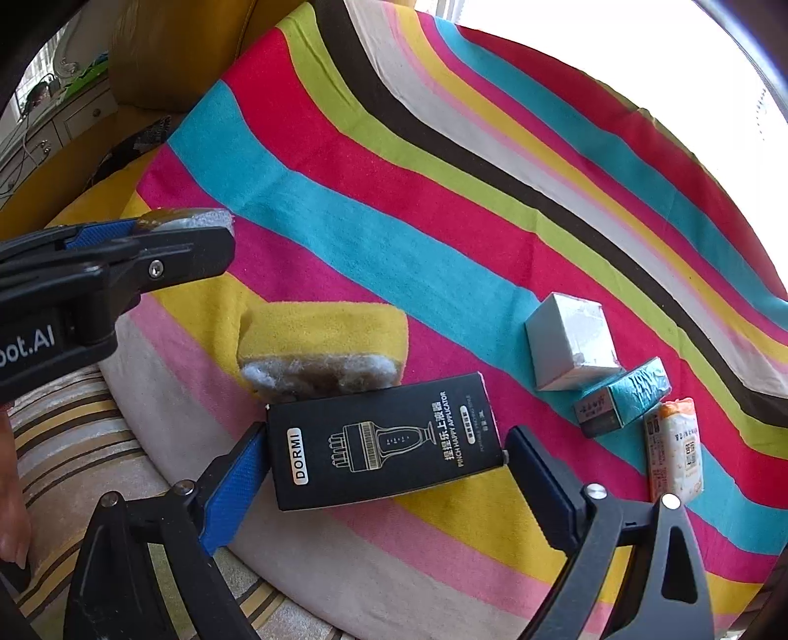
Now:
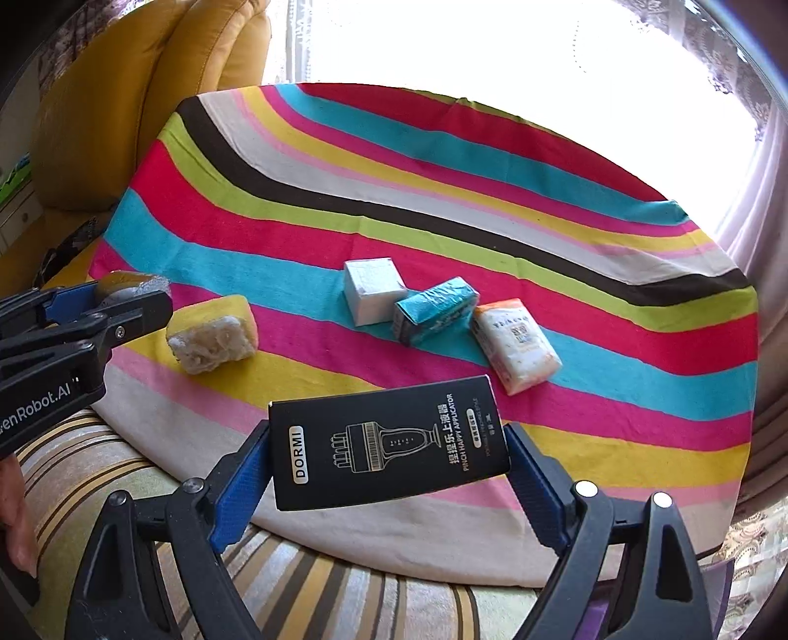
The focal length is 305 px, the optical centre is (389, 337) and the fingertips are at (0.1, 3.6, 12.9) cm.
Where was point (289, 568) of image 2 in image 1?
out of view
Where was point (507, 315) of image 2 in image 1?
[685, 425]
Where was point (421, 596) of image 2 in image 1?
out of view
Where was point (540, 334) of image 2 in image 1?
[699, 452]
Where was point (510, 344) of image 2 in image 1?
[681, 465]
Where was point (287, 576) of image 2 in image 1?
out of view
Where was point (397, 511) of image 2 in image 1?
out of view
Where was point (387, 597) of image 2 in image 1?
out of view
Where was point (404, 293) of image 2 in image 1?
[616, 371]
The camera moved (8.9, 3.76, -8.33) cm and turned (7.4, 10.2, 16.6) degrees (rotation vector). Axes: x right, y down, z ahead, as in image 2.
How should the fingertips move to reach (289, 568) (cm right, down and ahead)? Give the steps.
Match in image 1: out of view, so can't triangulate
Estimated depth: about 12.3 cm
Right of the camera: about -5.4 cm
Down from the camera: about 12.6 cm
From the fingertips = (right, down, depth) - fingertips = (-5.4, 12.6, 12.3) - (0.1, 3.6, 12.9) = (-5.5, 9.0, -0.6) cm
Between the fingers? no
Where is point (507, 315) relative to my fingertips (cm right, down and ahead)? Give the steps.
Match in image 1: (685, 425)
Lens distortion: too large to triangulate
Estimated depth: about 23.5 cm
Right of the camera: about 9.6 cm
Down from the camera: about -1.8 cm
From the fingertips = (right, down, depth) - fingertips = (9.6, -1.8, 23.5) - (0.1, 3.6, 12.9) = (9.5, -5.4, 10.6) cm
Between the fingers? no
